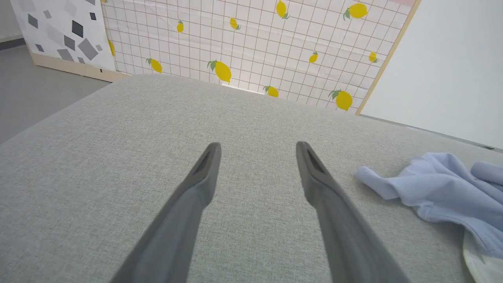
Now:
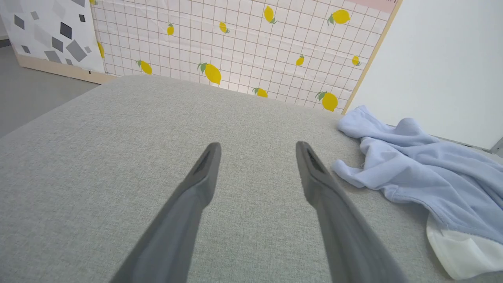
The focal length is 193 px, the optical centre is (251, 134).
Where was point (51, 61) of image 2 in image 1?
[64, 60]
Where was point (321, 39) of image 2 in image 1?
[336, 35]
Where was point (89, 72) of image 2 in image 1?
[101, 70]
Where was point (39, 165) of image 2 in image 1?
[38, 174]
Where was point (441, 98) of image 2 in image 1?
[464, 98]
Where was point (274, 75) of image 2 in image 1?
[285, 72]
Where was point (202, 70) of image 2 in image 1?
[212, 68]
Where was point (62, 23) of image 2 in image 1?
[73, 22]
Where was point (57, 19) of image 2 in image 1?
[69, 18]
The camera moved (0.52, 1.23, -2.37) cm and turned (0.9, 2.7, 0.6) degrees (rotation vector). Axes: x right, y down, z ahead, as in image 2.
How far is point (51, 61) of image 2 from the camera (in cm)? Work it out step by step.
In image 1: (64, 60)
Lens distortion: too large to triangulate
Depth: about 98.3 cm
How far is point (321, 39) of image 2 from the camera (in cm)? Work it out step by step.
In image 1: (336, 35)
Lens distortion: small
With the camera's turn undone = (336, 35) rotated by (-0.9, -2.7, -0.6) degrees = (324, 40)
Shift in x = 324 - 321 = 3 px, too small to triangulate
Depth: about 80.6 cm
